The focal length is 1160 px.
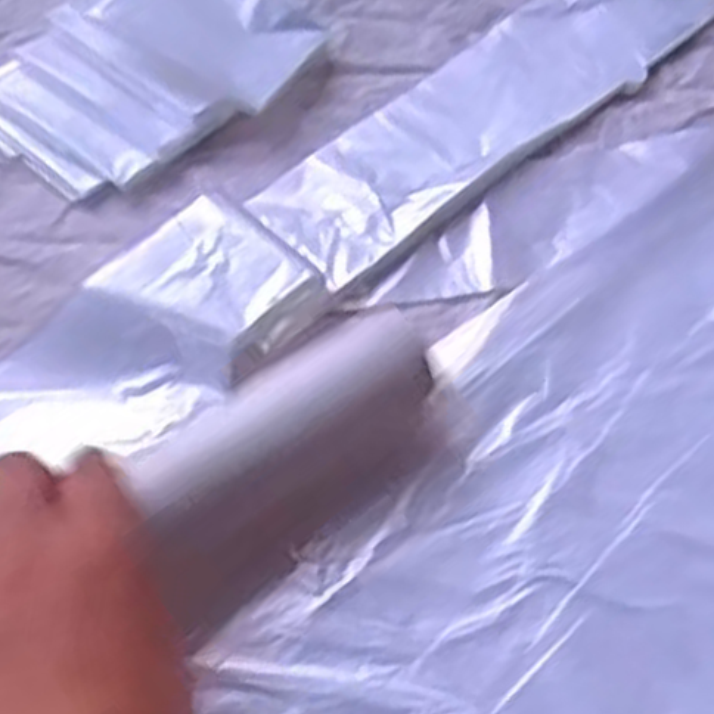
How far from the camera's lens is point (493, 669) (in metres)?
0.380

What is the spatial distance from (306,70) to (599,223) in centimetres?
15.2

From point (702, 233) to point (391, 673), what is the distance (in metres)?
0.225

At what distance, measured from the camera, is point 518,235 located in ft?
1.588

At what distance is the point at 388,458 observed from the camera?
417 mm

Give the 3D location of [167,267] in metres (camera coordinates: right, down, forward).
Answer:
(-0.072, -0.033, 0.456)

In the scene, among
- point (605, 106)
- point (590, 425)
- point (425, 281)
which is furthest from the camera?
point (605, 106)

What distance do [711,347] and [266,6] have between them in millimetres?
247

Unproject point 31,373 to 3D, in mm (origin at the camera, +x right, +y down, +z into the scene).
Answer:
(-120, 7, 445)

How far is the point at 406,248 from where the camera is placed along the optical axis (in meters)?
0.481

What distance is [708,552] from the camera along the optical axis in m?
0.401

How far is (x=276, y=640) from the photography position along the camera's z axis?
0.388 metres

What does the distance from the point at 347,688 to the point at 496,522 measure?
8.0 cm

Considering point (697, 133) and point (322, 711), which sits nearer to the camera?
point (322, 711)

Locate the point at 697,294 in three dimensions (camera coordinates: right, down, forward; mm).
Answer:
(136, -25, 459)

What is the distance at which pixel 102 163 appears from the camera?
19.51 inches

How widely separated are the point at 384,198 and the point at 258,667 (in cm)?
20.7

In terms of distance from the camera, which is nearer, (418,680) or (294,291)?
(418,680)

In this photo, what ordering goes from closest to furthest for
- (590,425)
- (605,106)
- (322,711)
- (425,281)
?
(322,711)
(590,425)
(425,281)
(605,106)

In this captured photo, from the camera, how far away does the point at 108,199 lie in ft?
1.633

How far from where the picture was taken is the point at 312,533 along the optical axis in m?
0.407

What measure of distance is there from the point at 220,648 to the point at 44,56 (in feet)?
0.909

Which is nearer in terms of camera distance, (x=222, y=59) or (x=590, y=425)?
(x=590, y=425)
